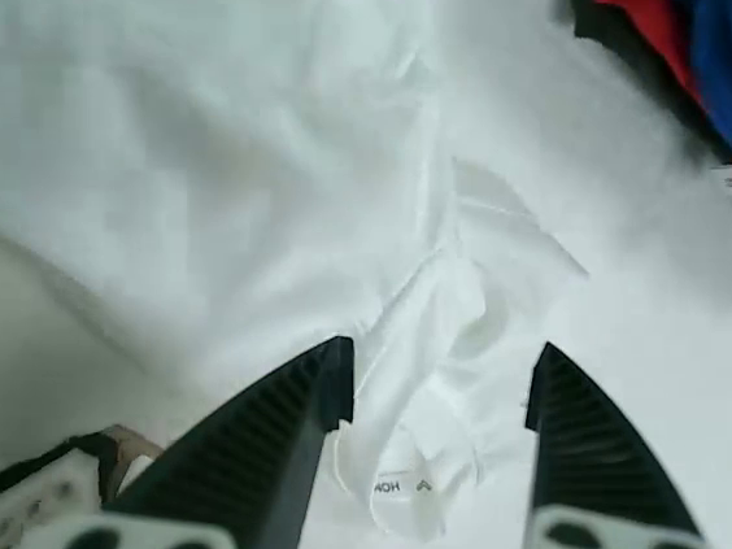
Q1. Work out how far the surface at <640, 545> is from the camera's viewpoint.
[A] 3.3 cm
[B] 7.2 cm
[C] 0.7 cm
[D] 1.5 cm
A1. B

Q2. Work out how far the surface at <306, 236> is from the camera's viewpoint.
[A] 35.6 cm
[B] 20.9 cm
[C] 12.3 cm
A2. B

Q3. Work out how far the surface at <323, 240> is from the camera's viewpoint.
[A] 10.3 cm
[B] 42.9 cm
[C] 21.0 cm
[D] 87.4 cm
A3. C

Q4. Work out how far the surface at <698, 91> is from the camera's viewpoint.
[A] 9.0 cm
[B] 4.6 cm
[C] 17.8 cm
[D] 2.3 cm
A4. C

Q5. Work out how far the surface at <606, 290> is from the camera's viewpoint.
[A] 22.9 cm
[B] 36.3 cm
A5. A

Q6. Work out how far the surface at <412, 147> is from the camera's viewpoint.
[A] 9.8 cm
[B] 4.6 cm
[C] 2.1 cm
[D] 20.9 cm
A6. D

